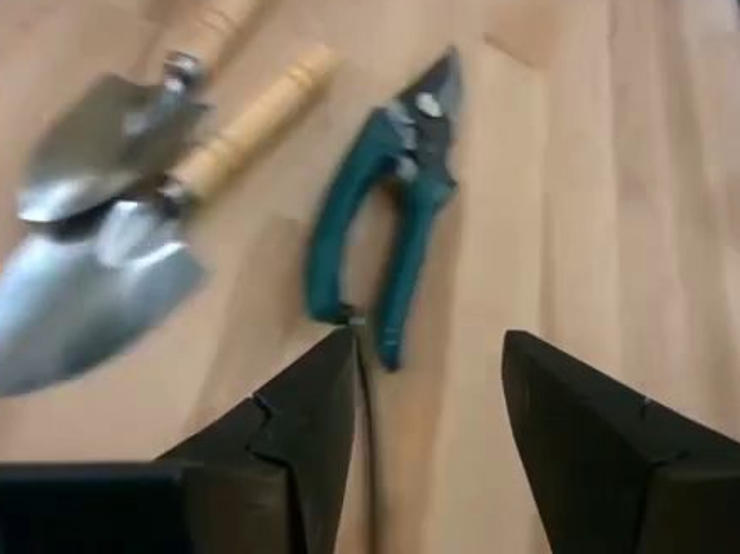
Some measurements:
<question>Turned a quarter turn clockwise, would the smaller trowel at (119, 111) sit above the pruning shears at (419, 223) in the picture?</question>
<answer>Yes</answer>
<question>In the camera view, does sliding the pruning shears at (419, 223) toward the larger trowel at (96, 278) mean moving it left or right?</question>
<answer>Left</answer>
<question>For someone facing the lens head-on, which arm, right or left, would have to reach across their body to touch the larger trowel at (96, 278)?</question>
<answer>Left</answer>
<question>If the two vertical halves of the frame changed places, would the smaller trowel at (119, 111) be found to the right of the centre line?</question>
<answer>Yes</answer>
